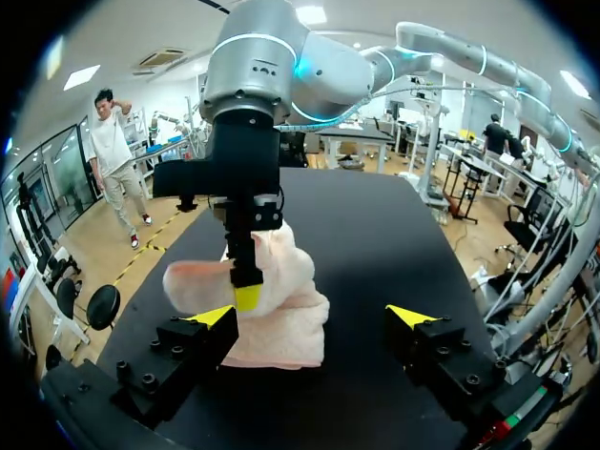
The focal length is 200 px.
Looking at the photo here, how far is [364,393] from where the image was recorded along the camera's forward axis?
0.578 ft

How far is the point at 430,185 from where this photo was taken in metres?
2.138

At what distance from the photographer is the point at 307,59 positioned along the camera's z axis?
15.7 centimetres

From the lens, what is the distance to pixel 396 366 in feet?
0.656

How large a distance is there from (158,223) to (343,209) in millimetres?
2227

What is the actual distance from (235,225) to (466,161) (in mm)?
2204

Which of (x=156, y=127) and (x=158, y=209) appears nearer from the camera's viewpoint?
(x=156, y=127)

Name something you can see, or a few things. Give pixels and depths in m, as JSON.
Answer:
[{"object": "towel", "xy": [280, 311], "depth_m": 0.234}]

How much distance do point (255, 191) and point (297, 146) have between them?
1.823 meters

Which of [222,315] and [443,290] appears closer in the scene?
[222,315]

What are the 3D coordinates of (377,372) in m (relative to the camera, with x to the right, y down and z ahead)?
(0.100, 0.193, 0.199)

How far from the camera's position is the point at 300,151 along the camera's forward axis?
187.4 cm

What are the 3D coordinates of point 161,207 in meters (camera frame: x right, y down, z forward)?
(-1.840, -0.252, 2.229)

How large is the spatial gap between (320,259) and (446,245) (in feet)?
1.054

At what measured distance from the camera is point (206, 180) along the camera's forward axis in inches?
5.53

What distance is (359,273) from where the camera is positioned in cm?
35.1

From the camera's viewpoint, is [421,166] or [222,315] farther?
[421,166]

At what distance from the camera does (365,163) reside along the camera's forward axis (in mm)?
3024
